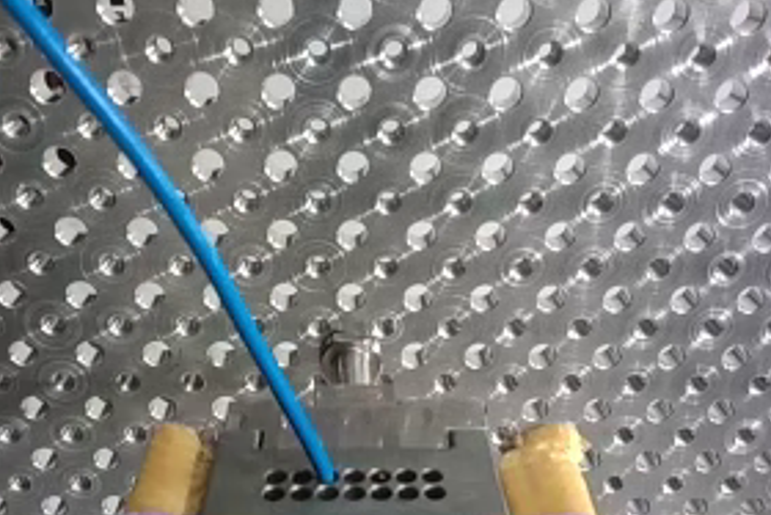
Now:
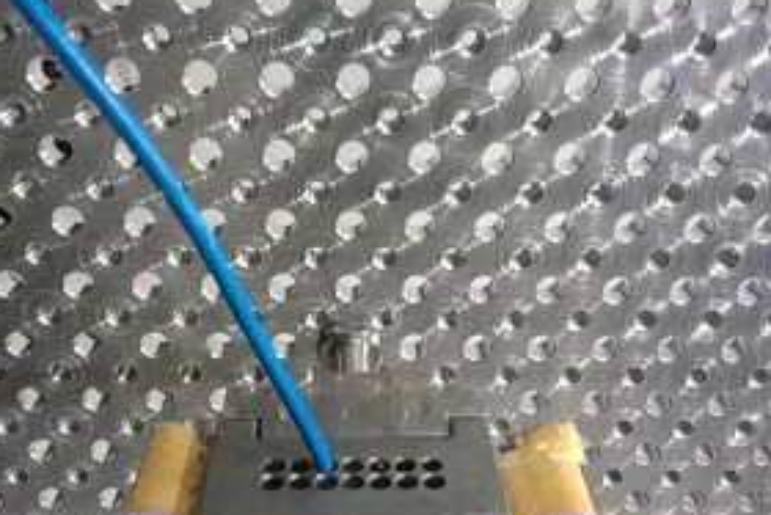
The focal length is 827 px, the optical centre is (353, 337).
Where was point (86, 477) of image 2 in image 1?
[89, 485]
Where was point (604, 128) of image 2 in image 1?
[604, 138]
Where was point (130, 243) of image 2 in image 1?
[133, 253]
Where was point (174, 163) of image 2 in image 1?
[176, 174]
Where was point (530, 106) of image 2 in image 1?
[529, 116]
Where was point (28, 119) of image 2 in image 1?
[31, 131]
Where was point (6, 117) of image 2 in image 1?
[10, 128]
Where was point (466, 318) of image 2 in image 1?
[467, 326]
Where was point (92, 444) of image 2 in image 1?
[95, 453]
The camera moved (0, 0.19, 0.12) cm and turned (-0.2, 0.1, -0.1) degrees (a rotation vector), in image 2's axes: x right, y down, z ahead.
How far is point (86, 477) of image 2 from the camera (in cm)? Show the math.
In image 1: (89, 485)
Lens distortion: small
Corrected for the turn = (89, 485) rotated by (0.2, -0.1, 0.1) degrees = (87, 482)
Shift in y = 482 - 477 = 5 px, too small to triangulate
Estimated depth ≈ 27.8 cm
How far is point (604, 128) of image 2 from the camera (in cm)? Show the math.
In image 1: (604, 138)
Lens distortion: small
Corrected for the turn = (604, 138) rotated by (0.2, -0.1, 0.1) degrees = (603, 135)
Shift in y = 135 - 128 = 7 px, too small to triangulate
Estimated depth ≈ 22.4 cm
